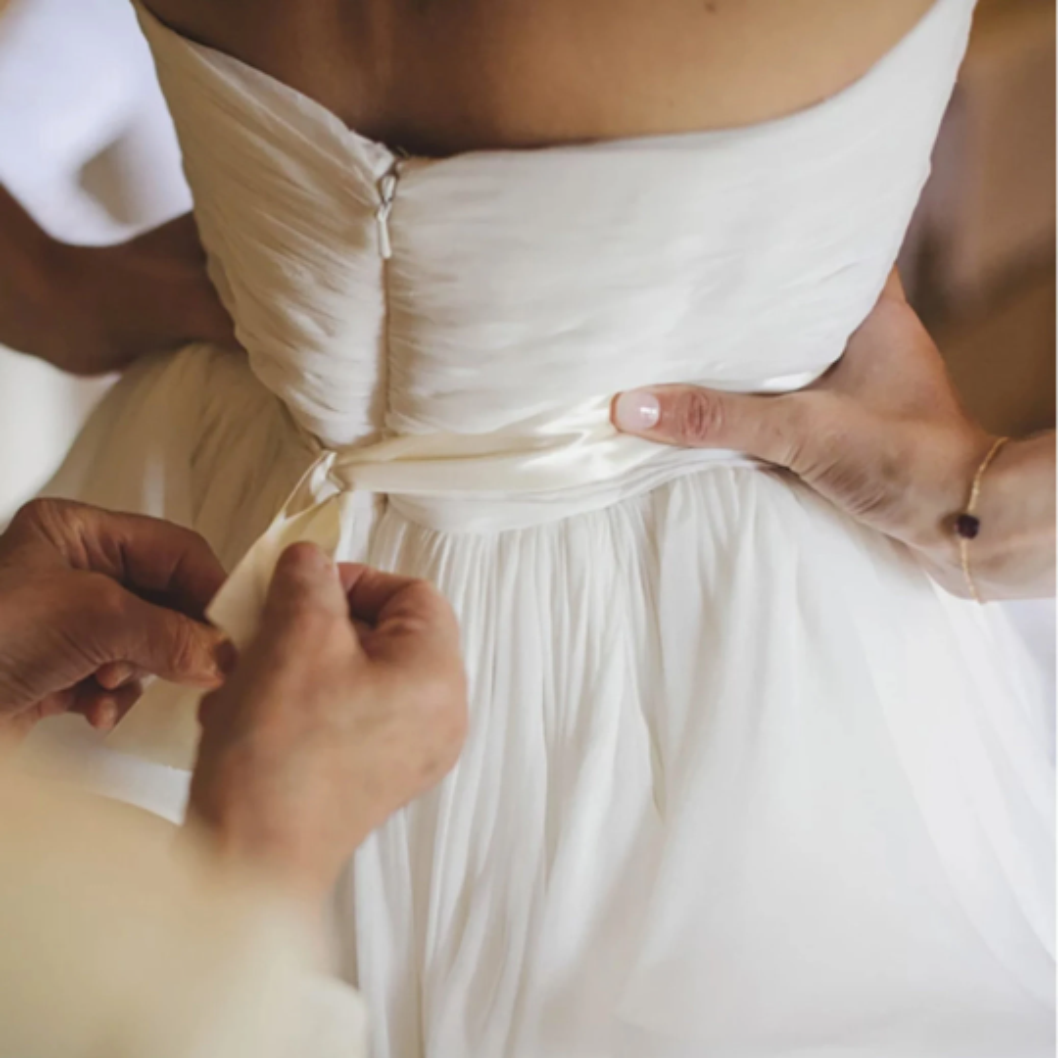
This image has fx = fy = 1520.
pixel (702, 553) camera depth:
0.53m
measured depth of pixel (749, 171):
0.47m
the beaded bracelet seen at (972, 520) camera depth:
0.54m
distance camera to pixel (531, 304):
0.48m
